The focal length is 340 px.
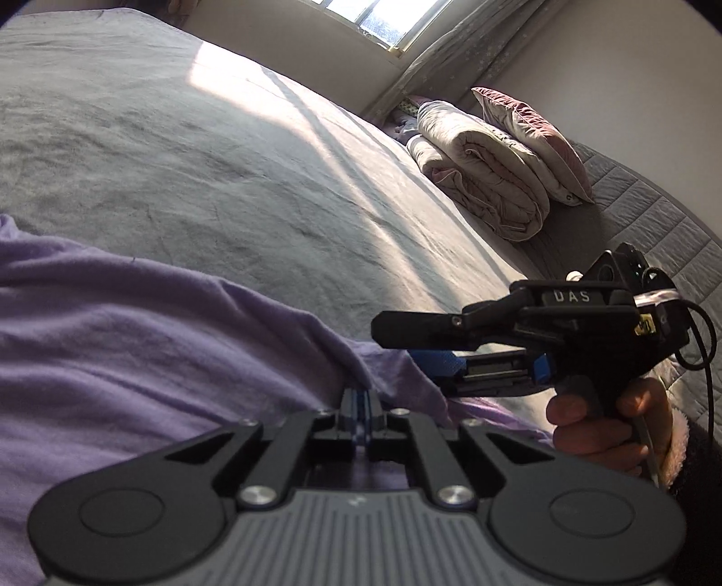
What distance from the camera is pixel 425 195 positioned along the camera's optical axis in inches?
29.09

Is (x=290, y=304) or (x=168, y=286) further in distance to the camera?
(x=290, y=304)

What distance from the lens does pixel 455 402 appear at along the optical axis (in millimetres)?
213

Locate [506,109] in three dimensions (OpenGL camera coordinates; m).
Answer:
(0.611, 0.843, -1.078)

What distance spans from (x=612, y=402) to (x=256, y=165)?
0.346 metres

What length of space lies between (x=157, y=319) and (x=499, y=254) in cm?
83.8

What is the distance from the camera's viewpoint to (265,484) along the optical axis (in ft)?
0.207

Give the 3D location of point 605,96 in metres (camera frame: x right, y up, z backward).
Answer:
(1.347, 1.196, -1.139)

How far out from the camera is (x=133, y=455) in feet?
0.257

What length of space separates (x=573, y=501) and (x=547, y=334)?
0.104 meters

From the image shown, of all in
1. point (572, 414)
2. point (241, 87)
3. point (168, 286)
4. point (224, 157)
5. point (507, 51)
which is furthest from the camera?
point (507, 51)

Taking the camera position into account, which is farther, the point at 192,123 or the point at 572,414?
the point at 192,123

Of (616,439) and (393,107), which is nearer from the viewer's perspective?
(616,439)

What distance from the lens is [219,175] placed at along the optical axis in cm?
23.9

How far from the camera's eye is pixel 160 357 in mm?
108

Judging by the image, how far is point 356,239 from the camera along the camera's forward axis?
0.310 meters

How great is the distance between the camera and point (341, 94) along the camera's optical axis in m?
2.014

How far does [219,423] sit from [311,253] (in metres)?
0.158

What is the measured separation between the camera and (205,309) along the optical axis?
0.135 m

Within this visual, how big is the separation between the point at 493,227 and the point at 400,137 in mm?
902

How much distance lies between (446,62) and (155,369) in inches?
100.58

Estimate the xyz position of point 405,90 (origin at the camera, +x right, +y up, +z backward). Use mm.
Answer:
(333, 1535, -1892)

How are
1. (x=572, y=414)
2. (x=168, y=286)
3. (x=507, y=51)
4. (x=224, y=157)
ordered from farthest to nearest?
(x=507, y=51), (x=224, y=157), (x=572, y=414), (x=168, y=286)
